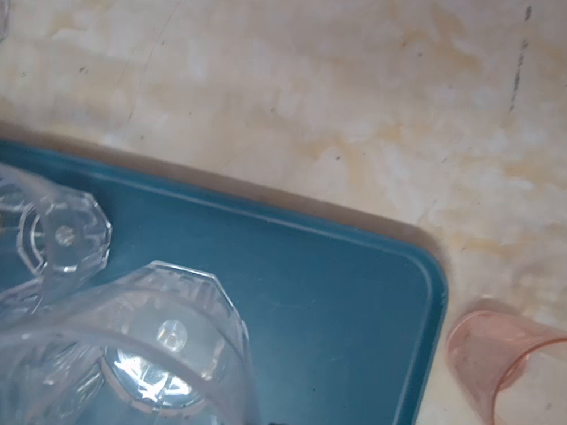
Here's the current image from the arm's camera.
(1) Where along the depth axis is the spot at column 105, row 219, counting from the camera?
Solution: 26.2 cm
(2) Tell me the distance from the camera to the spot at column 565, row 285.
Solution: 28.2 cm
(3) How far is the spot at column 260, row 265 away from the spot at column 105, row 219?
Solution: 11.4 cm
(4) From the camera's point of view, is the spot at column 260, row 265 more than 10 cm away? Answer yes or no.
Solution: yes
(5) dist the spot at column 427, row 88 to the spot at column 343, row 19?
Solution: 7.1 cm
(6) Measure the spot at column 421, row 34 to the spot at column 335, row 228, straight line.
Solution: 13.4 cm
